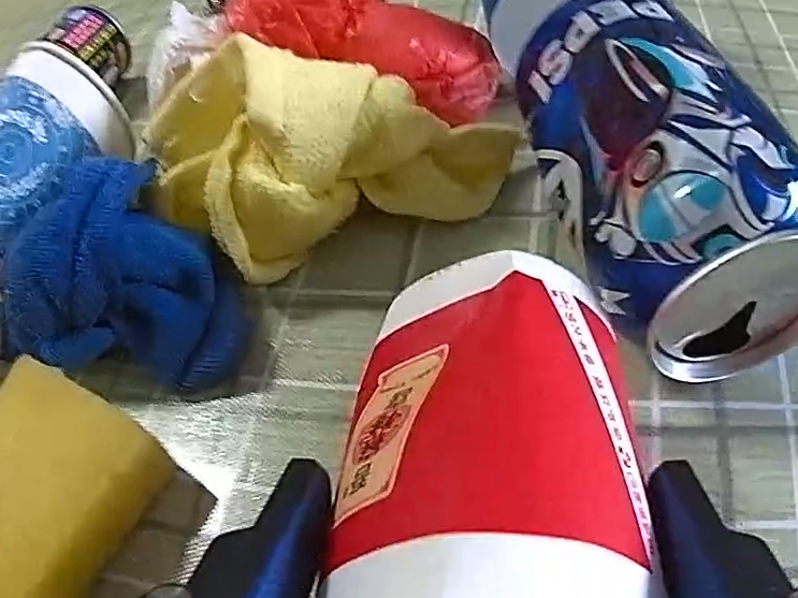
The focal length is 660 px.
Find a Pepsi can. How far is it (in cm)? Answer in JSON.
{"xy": [678, 165], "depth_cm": 13.5}
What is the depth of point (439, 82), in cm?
22.1
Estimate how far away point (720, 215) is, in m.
0.13
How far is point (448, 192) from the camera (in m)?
0.21
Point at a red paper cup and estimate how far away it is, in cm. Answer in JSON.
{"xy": [490, 477], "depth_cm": 9.3}
